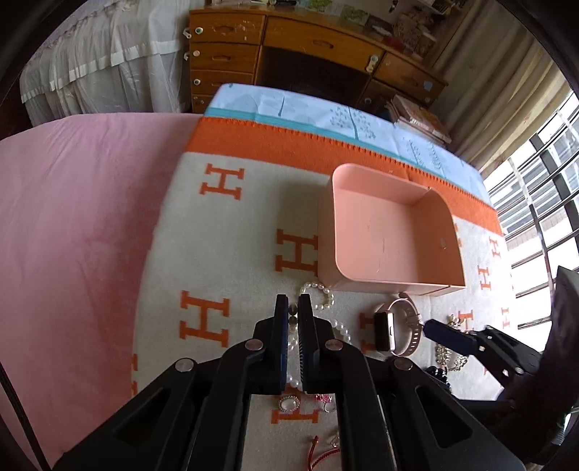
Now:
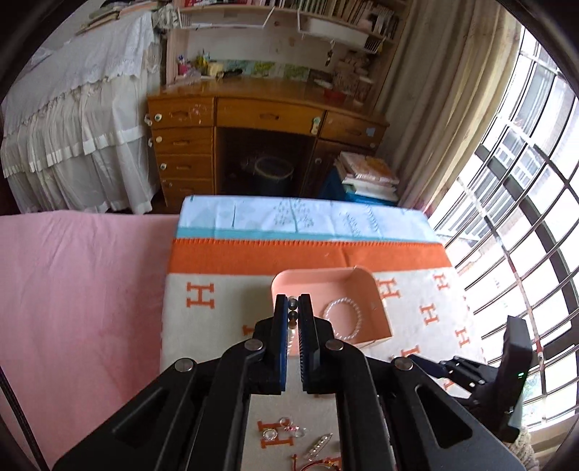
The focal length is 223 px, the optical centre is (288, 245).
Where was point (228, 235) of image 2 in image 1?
[273, 122]
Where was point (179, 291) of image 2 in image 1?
[193, 173]
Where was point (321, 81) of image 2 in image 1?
[380, 29]
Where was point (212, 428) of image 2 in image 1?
on the gripper
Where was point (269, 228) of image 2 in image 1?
[325, 126]
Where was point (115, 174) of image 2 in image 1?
[143, 87]
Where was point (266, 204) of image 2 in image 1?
[322, 104]
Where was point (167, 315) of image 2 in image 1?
[169, 203]
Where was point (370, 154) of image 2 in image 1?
[424, 107]
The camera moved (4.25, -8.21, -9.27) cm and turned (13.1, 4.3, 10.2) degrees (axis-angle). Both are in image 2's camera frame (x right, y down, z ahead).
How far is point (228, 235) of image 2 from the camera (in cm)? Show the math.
In image 1: (273, 122)
Lens distortion: too large to triangulate
Depth by eye ≈ 41.2 cm
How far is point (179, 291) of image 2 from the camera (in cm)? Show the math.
In image 1: (193, 173)
Lens distortion: too large to triangulate
Depth by eye ≈ 32.7 cm
